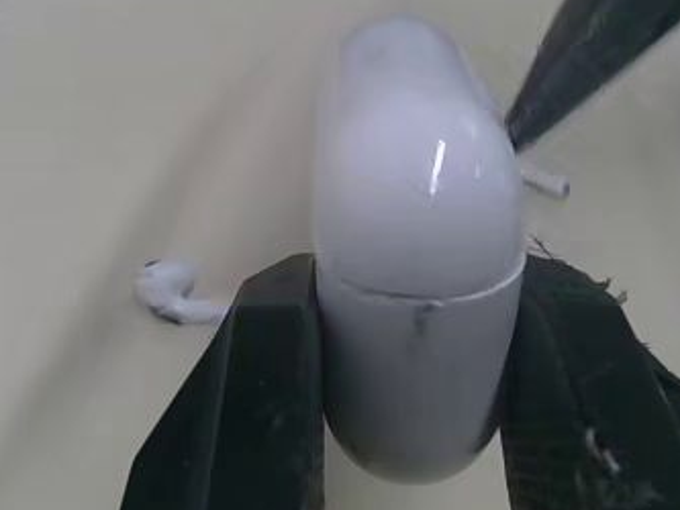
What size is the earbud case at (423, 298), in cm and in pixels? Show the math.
Actual span ≈ 5.2 cm
Edge pixels: (399, 18), (439, 477)
Span in pixels = √((439 − 399)² + (477 − 18)²) = 461 px
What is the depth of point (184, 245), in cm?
24.1
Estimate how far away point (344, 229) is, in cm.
7.3
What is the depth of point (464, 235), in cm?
7.0
